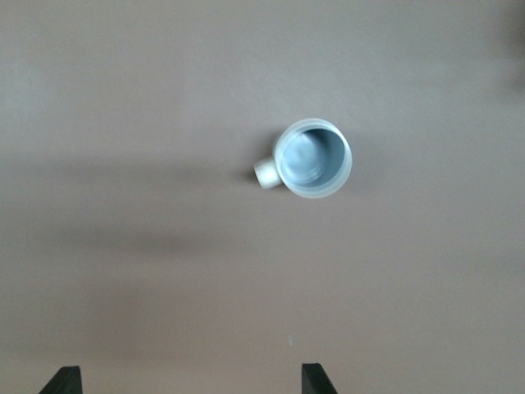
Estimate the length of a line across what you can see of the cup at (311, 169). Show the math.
True size ≈ 10.4 cm
Edge pixels: (279, 137), (334, 192)
Size in the image = √((334 − 279)² + (192 − 137)²) = 78 px
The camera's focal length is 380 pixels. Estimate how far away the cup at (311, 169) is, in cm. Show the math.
Distance from the camera = focal length × true size / size in the image = 380 × 10.4 / 78 = 50.7 cm
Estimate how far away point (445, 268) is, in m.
0.547
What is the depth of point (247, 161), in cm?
52.7
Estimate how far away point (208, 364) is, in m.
0.620
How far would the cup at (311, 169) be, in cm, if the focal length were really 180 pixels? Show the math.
Distance from the camera = focal length × true size / size in the image = 180 × 10.4 / 78 = 24.0 cm
